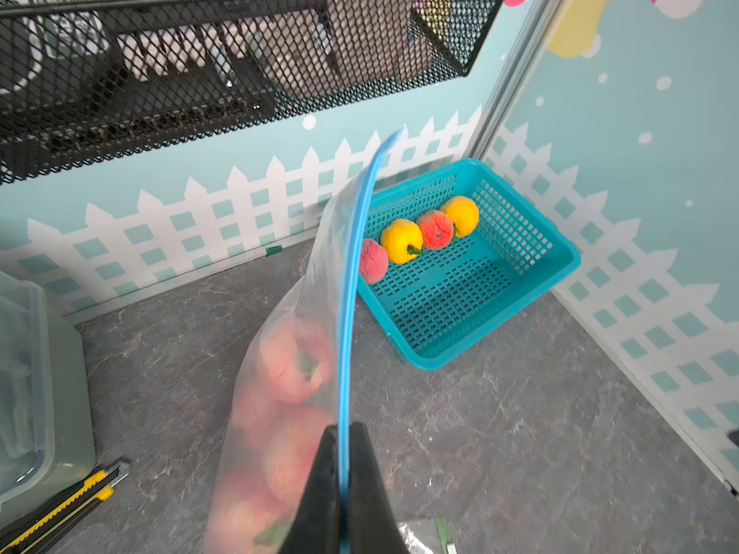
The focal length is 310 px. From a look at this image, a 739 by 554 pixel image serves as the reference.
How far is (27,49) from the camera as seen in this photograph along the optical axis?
0.128 metres

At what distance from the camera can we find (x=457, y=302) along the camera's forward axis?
1.858ft

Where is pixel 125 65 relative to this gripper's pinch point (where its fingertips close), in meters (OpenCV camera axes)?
(-0.130, -0.160, 0.064)

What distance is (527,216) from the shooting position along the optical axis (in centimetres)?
57.7

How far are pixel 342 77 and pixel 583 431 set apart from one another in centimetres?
55.3

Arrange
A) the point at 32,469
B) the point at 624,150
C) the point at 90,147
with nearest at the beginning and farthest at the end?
the point at 90,147
the point at 32,469
the point at 624,150

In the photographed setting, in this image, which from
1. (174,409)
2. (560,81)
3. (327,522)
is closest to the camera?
(327,522)

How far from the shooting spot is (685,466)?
19.46 inches

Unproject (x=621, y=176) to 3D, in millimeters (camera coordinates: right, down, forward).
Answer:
(398, -151, 525)

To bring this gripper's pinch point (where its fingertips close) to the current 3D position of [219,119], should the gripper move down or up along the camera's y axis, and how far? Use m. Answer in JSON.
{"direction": "up", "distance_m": 0.148}

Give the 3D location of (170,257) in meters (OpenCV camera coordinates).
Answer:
(-0.325, -0.030, 0.479)

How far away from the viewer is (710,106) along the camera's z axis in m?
0.422

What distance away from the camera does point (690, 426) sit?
56.6 cm

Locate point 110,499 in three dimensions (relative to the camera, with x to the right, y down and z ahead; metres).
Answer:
(-0.299, 0.240, 0.338)

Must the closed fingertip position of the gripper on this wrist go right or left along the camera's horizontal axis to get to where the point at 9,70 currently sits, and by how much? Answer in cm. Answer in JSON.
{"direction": "left", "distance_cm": 16.1}

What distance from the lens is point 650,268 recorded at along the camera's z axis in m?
0.535

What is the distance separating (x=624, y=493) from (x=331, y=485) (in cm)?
57.1

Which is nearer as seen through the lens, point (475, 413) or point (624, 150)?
point (475, 413)

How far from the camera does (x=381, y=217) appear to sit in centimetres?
55.1

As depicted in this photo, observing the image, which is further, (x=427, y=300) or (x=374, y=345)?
(x=427, y=300)

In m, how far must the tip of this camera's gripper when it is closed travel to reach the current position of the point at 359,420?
0.368

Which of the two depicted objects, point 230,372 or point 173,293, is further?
point 173,293

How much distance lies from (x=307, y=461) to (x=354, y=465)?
21.3 cm

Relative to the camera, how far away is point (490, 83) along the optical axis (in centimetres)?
60.1

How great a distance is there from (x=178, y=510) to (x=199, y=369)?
154 mm

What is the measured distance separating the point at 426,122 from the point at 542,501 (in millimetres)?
579

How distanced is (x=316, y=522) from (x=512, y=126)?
73.8 cm
